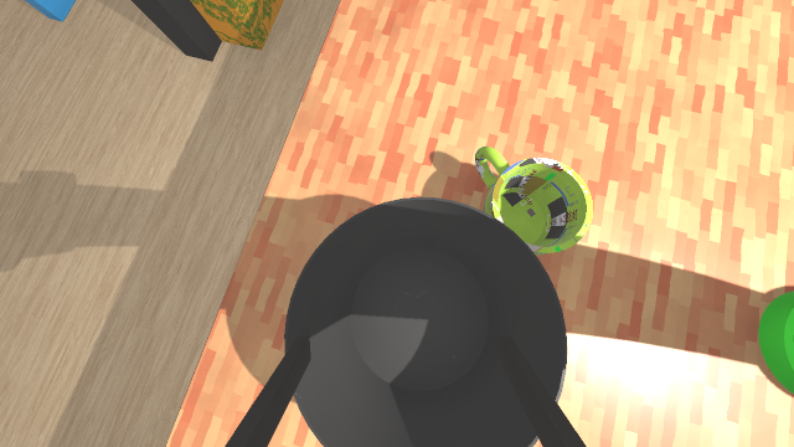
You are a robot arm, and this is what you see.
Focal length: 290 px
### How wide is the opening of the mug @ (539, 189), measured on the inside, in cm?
6

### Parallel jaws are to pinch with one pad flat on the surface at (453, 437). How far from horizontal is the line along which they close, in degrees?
15

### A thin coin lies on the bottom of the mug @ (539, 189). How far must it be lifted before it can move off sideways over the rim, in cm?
6

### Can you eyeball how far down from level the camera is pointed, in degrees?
79

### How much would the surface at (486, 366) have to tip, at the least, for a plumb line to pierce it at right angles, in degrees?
73

